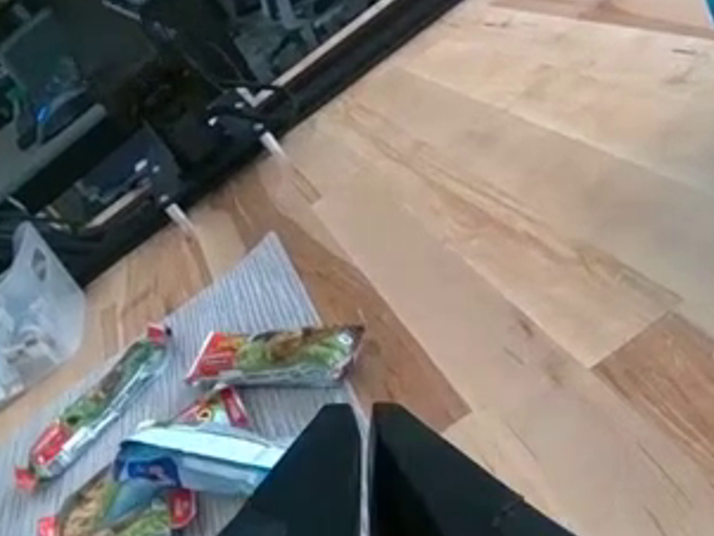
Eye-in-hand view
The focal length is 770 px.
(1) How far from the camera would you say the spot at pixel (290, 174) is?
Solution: Somewhere near 61.0 cm.
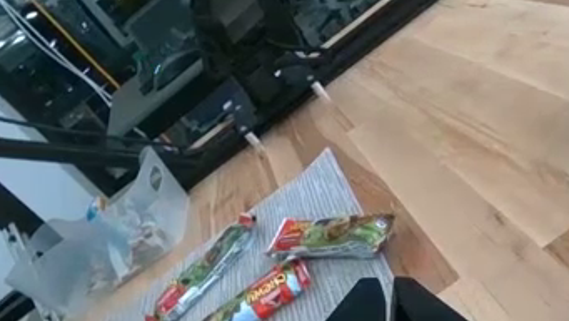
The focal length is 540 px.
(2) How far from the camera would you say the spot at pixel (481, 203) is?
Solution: Somewhere near 33.1 cm.
